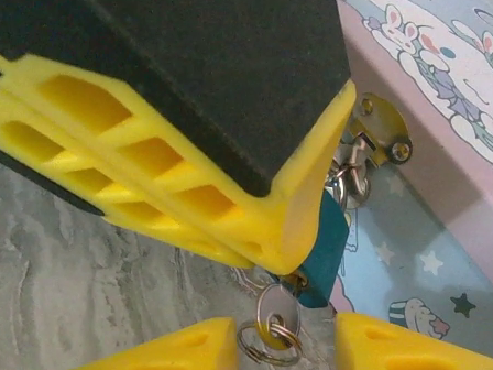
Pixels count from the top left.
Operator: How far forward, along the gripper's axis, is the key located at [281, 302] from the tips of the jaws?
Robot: Approximately 0.6 centimetres
